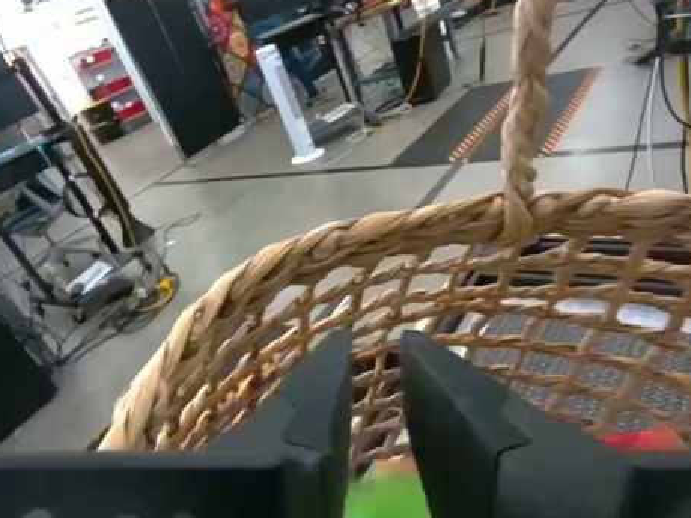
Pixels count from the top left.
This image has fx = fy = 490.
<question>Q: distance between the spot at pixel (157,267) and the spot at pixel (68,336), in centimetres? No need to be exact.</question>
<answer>About 65 cm.</answer>
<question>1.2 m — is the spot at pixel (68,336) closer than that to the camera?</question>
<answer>no</answer>
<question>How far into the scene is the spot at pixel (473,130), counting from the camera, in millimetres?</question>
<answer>Depth: 3145 mm.</answer>
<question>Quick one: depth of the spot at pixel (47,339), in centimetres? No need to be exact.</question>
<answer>283 cm.</answer>
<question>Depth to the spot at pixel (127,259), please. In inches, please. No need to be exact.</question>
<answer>That's 124 in.</answer>
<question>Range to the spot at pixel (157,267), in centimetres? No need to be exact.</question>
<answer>That's 308 cm.</answer>
